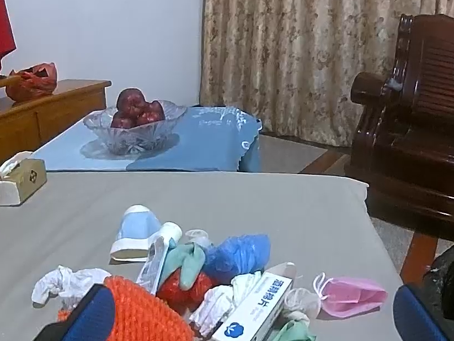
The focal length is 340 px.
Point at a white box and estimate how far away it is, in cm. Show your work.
Location: (253, 321)
Opposite edges: (231, 313), (267, 333)
Span in the image = sqrt((267 - 231)^2 + (333 - 313)^2) = 41 px
Physical span ≈ 3.7 cm
Distance from the camera = focal length * physical span / span in the image = 340 * 3.7 / 41 = 30.7 cm
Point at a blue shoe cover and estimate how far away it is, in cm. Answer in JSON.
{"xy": [239, 252], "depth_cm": 37.1}
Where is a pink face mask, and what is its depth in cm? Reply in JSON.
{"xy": [350, 297], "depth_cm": 35.7}
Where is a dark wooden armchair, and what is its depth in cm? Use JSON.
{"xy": [441, 131], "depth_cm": 166.5}
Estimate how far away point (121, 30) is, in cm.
186.9
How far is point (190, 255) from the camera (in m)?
0.383
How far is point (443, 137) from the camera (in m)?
1.526
